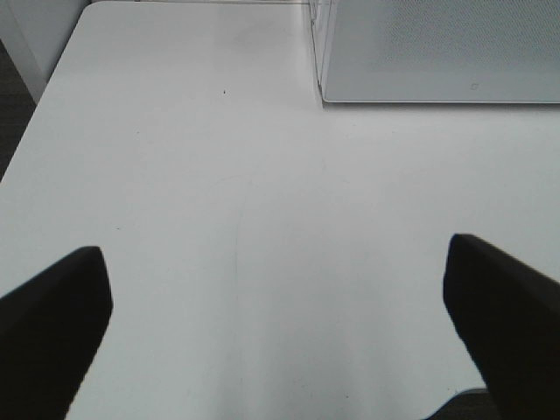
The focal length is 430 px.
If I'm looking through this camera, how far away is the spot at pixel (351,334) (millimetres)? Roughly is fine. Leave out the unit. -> 368
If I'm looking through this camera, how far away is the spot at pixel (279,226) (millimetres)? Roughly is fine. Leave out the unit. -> 437
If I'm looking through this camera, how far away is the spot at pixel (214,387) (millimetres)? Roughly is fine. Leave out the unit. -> 340
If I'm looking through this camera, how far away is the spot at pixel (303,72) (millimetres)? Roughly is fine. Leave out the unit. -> 602
